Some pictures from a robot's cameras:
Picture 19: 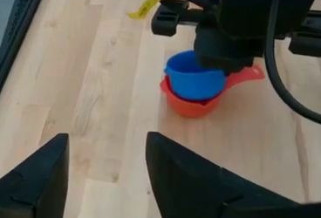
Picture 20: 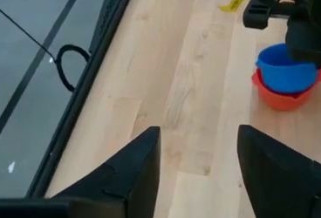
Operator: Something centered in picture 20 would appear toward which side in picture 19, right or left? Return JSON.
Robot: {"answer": "left"}
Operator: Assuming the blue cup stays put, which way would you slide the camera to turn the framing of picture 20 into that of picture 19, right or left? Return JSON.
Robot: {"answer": "right"}
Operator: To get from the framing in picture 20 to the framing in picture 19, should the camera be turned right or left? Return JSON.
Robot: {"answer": "right"}
